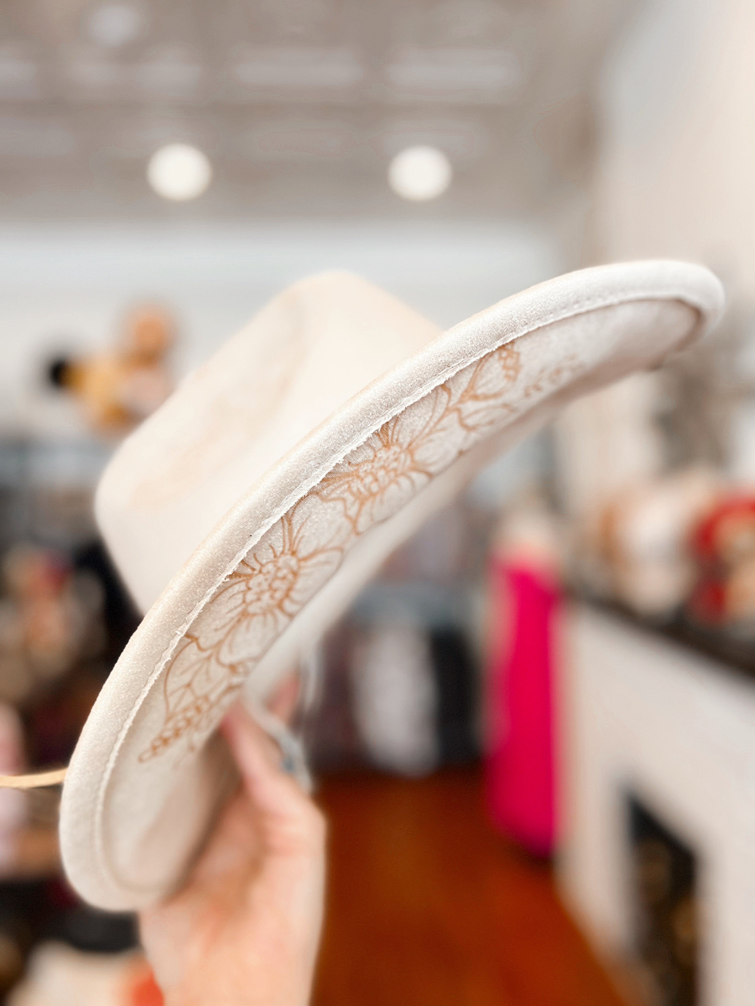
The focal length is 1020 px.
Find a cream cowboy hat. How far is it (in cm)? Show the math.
Location: (307, 513)
Edge pixels: (60, 835), (654, 262)
Span in the image = √((654 − 60)² + (835 − 262)²) = 825 px
Actual span ≈ 34.0 cm
Distance = focal length × actual span / span in the image = 1020 × 34.0 / 825 = 42.0 cm
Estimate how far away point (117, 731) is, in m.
0.399
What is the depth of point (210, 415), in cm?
47.0
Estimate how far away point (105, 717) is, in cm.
39.7
